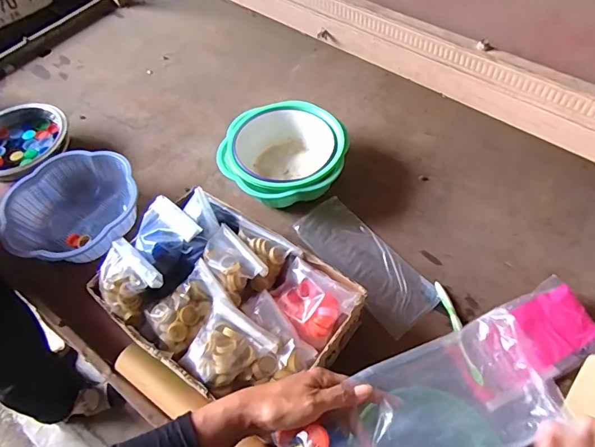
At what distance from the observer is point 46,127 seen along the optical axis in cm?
100.9

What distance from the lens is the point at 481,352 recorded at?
412 mm

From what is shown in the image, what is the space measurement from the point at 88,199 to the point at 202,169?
0.254 metres

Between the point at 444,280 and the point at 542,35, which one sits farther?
the point at 444,280

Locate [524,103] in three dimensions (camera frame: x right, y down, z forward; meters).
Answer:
(0.247, -0.131, 0.466)

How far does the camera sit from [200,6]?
135.3 centimetres

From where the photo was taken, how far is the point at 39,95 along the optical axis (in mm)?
1112

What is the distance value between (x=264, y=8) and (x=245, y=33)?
667 millimetres

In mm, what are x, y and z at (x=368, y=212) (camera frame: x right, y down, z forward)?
(143, -22, 864)

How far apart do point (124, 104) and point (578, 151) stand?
1.005 m

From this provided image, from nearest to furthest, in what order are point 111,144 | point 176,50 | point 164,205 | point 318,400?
1. point 318,400
2. point 164,205
3. point 111,144
4. point 176,50

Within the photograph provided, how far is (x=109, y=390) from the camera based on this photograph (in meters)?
1.338

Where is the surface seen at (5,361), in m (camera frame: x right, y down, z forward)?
(-0.665, 0.315, 0.974)

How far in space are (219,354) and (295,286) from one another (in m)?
0.151

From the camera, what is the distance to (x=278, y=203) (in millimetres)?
841

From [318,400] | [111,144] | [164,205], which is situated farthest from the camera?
[111,144]

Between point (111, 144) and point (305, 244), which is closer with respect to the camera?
point (305, 244)

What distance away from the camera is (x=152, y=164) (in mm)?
971

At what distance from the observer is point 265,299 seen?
0.659 metres

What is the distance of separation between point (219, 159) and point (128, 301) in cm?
35.5

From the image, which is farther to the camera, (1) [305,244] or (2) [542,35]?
(1) [305,244]

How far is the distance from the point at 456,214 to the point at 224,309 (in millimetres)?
494

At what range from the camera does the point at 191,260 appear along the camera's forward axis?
68.0cm
